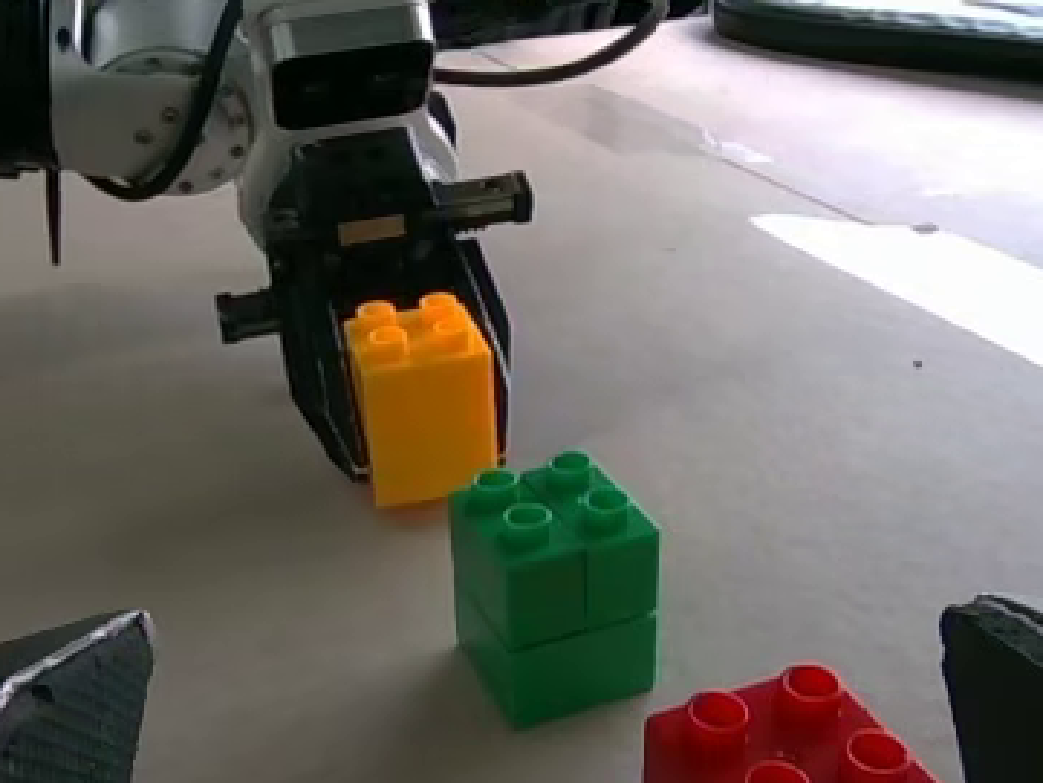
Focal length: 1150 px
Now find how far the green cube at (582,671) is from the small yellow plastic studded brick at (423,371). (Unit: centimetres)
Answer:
approx. 8.5 cm
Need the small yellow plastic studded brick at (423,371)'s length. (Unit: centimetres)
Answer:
approx. 4.6 cm
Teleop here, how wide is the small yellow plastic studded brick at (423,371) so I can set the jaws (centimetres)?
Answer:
approx. 3.2 cm
